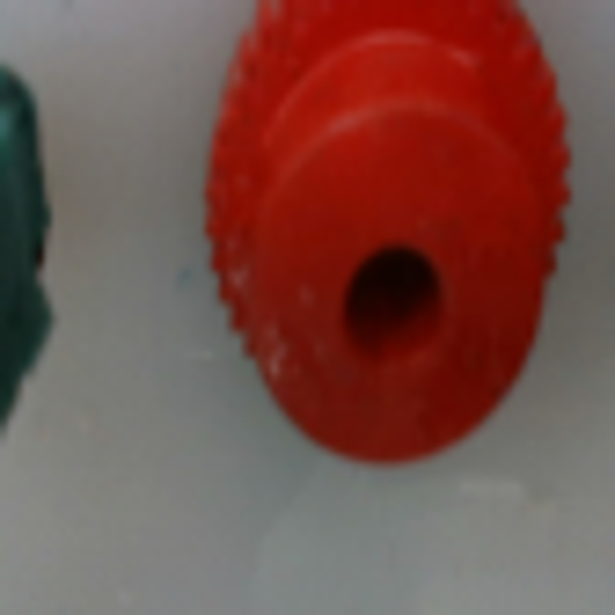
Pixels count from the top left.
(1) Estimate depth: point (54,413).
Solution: 27.5cm.
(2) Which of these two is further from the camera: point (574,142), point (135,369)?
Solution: Point (135,369).
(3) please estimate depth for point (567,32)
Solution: 21.3cm.
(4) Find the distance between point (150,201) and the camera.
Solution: 24.6cm.
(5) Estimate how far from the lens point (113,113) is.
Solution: 23.3cm.
